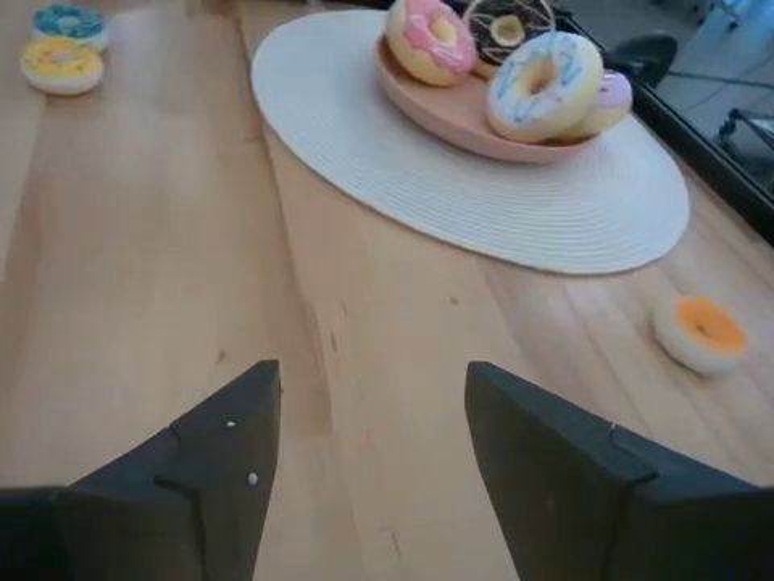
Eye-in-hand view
The blue-frosted white donut at (x=545, y=86): still ahead of the fingertips after they advance 10cm in the direction they face? Return a boolean.
True
how far forward along the gripper's pointing direction is the small yellow donut at (x=62, y=63) relative to the finger tips
Give it in centimetres. Roughly is fine.
Approximately 26cm.
Is the shallow pink-brown dish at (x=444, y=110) positioned less than 20cm from the arm's fingertips? Return a boolean.
False
Which vertical way does the arm shift, in its camera's picture, to aim straight at the blue-frosted white donut at (x=545, y=86)?
Up.
what sideways move puts the gripper in line with the small yellow donut at (x=62, y=63), in centimetres? Roughly is fine.
Left 18cm.
